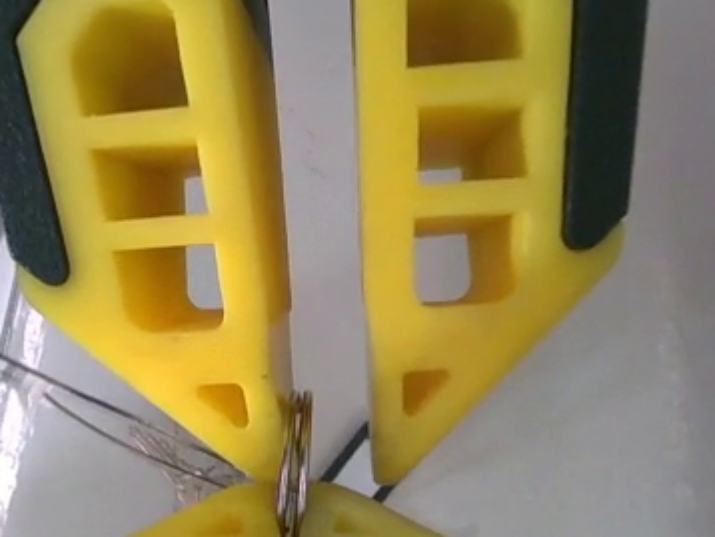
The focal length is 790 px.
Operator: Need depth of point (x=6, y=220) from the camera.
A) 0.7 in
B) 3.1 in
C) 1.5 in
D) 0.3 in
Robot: B)
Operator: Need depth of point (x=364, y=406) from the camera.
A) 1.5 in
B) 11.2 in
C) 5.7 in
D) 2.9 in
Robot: B)
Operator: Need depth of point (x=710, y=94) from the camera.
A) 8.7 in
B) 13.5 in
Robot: B)
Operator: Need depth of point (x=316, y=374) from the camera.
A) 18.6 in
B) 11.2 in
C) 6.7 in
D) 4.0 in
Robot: B)
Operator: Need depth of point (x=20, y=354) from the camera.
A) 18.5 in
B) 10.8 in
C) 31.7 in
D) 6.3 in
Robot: B)
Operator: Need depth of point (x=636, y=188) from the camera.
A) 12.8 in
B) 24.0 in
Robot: A)
